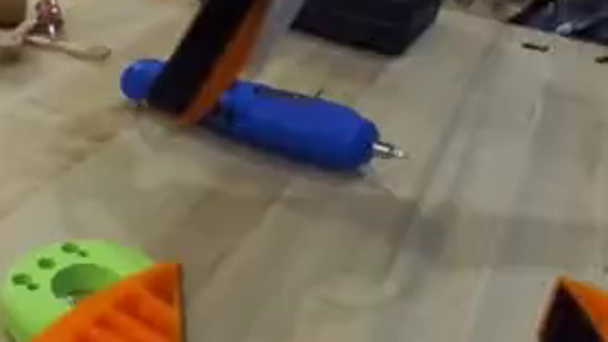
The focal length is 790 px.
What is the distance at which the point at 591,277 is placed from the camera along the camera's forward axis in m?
0.535

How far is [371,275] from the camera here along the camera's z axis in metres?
0.495

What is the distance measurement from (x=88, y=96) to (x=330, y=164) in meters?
0.212

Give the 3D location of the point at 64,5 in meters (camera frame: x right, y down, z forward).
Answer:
(-0.249, -0.172, 0.822)

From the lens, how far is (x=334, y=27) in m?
0.827

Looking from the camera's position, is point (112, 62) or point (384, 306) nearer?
point (384, 306)

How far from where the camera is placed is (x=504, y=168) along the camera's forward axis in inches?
25.60

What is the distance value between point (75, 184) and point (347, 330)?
0.213 metres

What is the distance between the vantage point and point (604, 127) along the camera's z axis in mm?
755

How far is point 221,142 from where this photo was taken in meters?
0.614

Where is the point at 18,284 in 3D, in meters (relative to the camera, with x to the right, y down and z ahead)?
(-0.151, 0.059, 0.403)

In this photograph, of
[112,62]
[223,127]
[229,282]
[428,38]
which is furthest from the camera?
[428,38]

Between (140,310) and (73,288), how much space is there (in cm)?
27.2

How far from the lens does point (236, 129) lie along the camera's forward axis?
59.9 centimetres

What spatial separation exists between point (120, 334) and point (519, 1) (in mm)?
1134

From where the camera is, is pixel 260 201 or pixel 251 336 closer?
pixel 251 336

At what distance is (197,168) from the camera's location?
57.1 cm

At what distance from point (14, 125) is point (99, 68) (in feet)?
0.435

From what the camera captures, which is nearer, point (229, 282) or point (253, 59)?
point (253, 59)

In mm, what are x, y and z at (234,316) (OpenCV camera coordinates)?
(-39, 81, 435)

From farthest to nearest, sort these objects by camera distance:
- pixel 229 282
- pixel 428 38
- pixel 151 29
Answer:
pixel 428 38 > pixel 151 29 > pixel 229 282

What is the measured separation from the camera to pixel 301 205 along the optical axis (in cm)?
55.1

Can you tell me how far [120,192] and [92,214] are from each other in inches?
1.36
